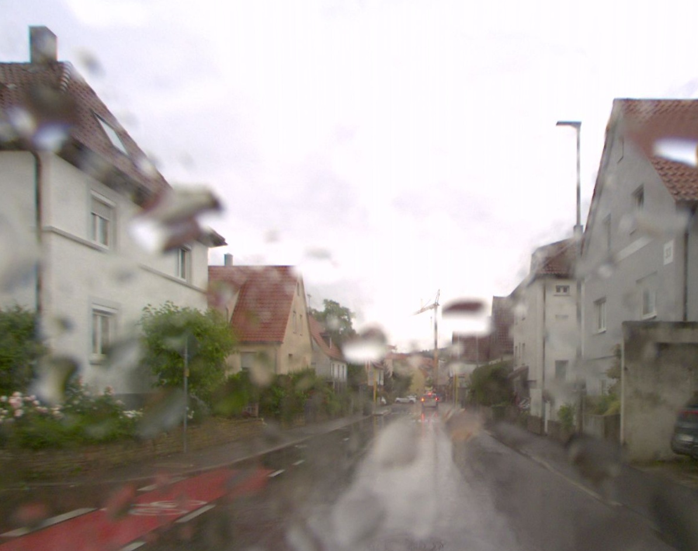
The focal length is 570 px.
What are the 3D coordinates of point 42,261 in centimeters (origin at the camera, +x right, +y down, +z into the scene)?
(-677, -16, 1398)

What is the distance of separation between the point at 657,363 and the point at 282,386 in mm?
18338

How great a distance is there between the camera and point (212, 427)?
55.0 feet

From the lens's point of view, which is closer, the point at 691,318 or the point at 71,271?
the point at 691,318

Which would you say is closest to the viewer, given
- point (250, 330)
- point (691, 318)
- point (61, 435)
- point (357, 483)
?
point (357, 483)

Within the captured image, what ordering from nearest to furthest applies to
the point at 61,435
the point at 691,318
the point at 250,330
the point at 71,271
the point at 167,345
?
1. the point at 61,435
2. the point at 691,318
3. the point at 71,271
4. the point at 167,345
5. the point at 250,330

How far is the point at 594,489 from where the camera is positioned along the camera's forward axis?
8064 mm

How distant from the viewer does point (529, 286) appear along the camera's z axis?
33.5m

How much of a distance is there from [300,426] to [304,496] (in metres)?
19.8

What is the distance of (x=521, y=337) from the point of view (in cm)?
3549

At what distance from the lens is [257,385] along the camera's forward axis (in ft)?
80.6

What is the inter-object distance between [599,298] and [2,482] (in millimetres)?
18012

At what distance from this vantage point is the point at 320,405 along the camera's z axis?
32745mm

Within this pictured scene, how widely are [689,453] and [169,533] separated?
13497mm

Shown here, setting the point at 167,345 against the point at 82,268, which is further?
the point at 167,345

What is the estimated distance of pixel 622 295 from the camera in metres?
17.2

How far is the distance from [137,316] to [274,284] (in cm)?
1907

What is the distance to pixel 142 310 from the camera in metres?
17.7

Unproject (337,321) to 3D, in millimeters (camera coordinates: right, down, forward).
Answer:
(-1005, 4928, 60863)

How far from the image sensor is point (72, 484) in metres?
9.92

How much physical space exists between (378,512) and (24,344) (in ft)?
28.0

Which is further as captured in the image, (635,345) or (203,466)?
(203,466)

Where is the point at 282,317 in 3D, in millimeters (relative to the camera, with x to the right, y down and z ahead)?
(-3782, 2568, 34062)
